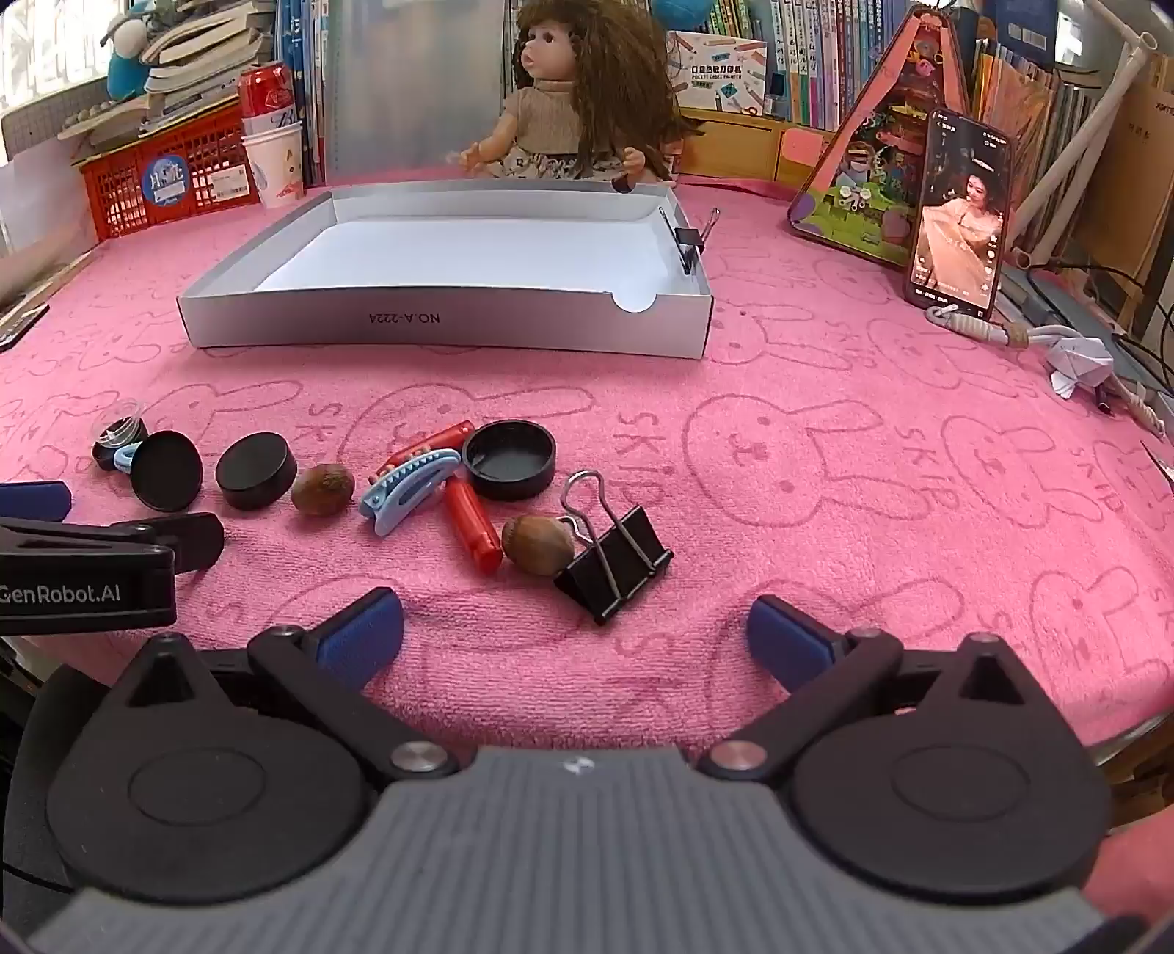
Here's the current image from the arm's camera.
Operator: With only the camera's flash lighting them and equally reflective surfaces, which should I tell someone will look dimmer, the doll at (580, 96) or the black binder clip at (613, 558)? Return JSON.
Robot: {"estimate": "the doll"}
Operator: Would the blue clip at (408, 490) lead if the doll at (580, 96) and the blue clip at (408, 490) got reeled in toward the camera together? Return JSON.
Robot: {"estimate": "yes"}
Operator: Picture a shutter sliding up over the image from the bottom. Which gets covered first: the red cylinder at (474, 523) or the doll at (580, 96)? Return JSON.
Robot: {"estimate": "the red cylinder"}
Operator: Which side edge of the frame is the blue clip at (408, 490) closest to: left or right? Return JSON.
Robot: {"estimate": "left"}
